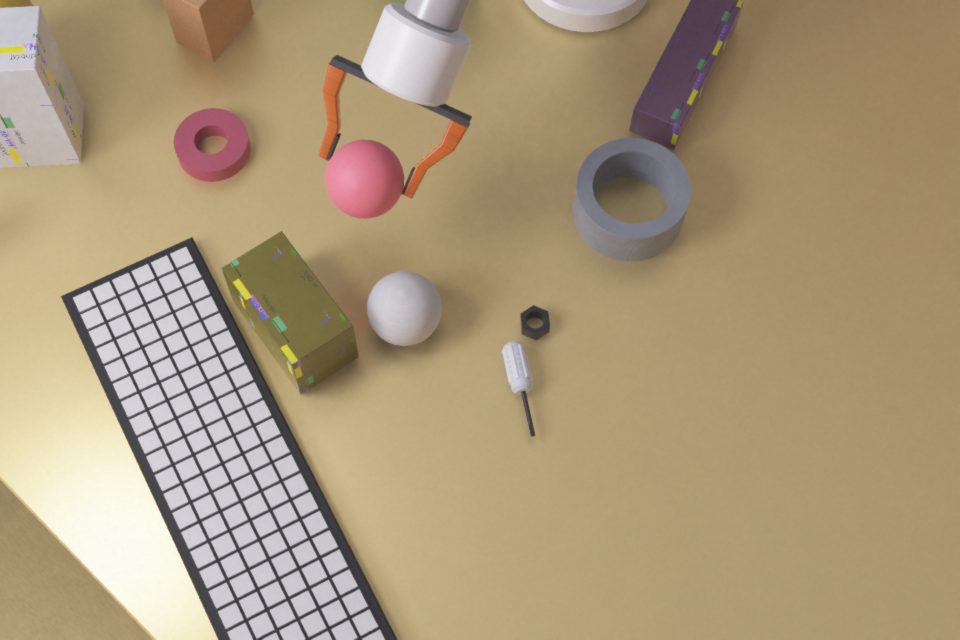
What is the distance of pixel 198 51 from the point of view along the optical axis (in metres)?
1.394

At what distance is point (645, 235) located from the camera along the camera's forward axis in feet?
4.166

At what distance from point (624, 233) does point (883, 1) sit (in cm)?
41.1

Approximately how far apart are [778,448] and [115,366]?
591 millimetres

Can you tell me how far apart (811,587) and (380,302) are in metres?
0.441

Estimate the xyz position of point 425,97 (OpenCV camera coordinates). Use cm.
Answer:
(-4.4, -17.8, 112.5)

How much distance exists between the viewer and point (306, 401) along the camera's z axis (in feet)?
4.107

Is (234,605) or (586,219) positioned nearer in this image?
(234,605)

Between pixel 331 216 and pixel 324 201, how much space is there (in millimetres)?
18

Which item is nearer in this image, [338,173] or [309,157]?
[338,173]

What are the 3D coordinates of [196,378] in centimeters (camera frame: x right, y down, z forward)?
(-25.1, 5.2, 124.1)

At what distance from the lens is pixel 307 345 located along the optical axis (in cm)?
119.8

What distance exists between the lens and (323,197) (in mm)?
1337

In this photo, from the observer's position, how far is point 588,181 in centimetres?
129.2

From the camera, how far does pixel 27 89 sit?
1230 mm

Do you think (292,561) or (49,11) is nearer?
(292,561)

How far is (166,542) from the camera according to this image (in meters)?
1.198
